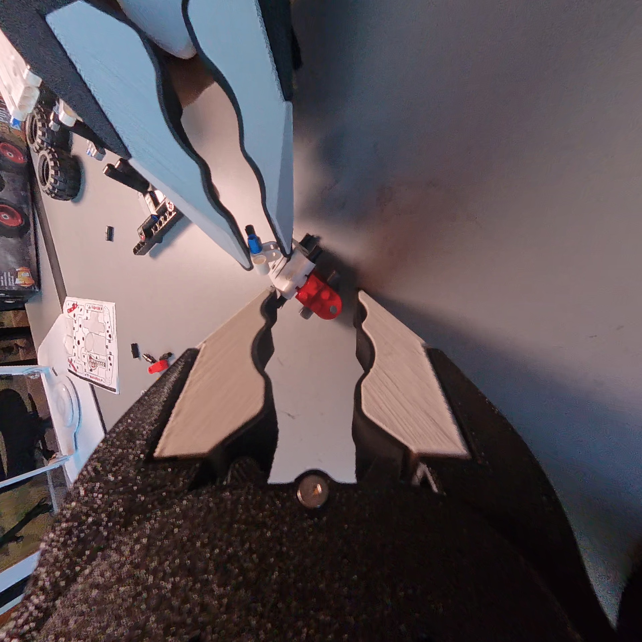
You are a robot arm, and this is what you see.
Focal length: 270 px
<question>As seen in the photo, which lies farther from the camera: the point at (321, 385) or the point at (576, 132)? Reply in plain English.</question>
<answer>the point at (321, 385)</answer>
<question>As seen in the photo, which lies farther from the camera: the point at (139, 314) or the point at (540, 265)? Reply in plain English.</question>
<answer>the point at (139, 314)</answer>
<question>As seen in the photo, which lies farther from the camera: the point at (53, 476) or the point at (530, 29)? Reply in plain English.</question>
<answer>the point at (53, 476)</answer>
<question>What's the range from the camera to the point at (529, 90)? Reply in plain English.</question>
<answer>Roughly 11.1 cm from the viewpoint.</answer>
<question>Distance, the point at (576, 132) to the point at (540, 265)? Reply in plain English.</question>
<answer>Straight line: 5.1 cm.</answer>
